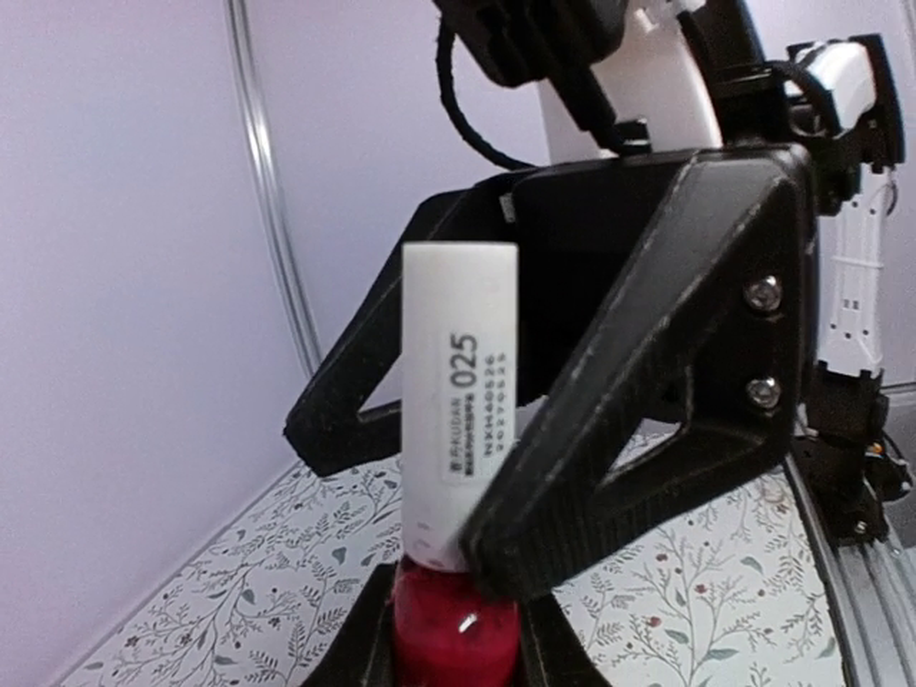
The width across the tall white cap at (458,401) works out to 1.5 cm.
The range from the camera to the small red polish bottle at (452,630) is 6.0 cm.
